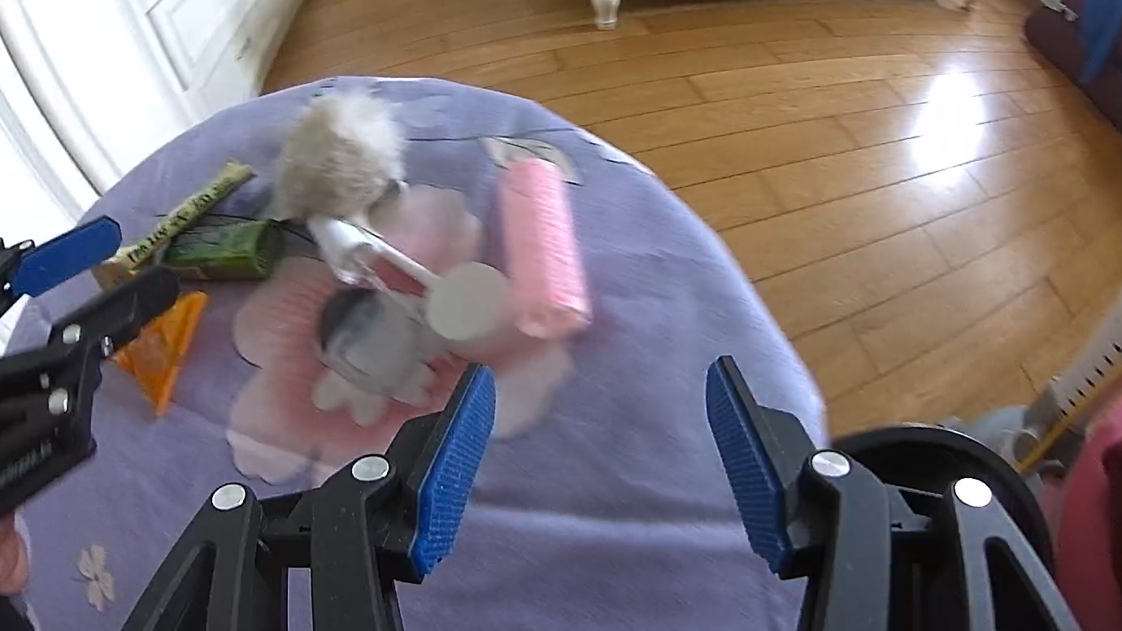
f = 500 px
| gripper opening for the pink roller | 3 cm. |
| the pink roller span | 8 cm. |
